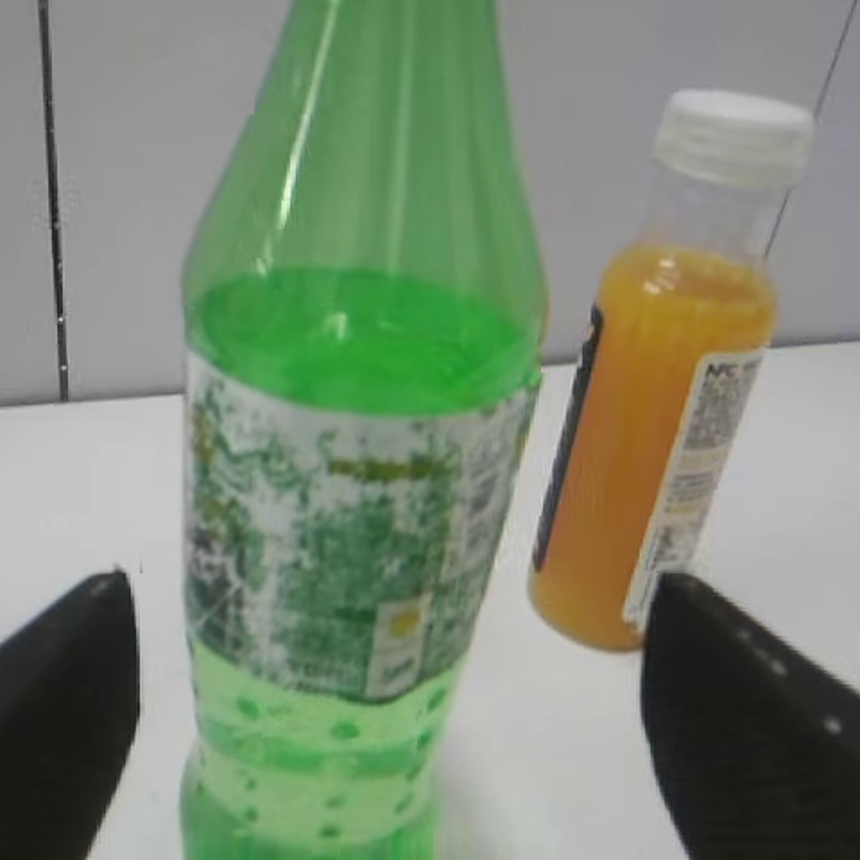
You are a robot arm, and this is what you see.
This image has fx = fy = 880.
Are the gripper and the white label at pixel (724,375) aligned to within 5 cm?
nope
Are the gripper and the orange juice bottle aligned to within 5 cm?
nope
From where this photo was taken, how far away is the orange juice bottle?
roughly 27.0 cm
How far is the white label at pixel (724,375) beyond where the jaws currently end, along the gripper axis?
roughly 16.4 cm
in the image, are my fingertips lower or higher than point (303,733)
higher
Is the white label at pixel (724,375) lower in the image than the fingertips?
nope
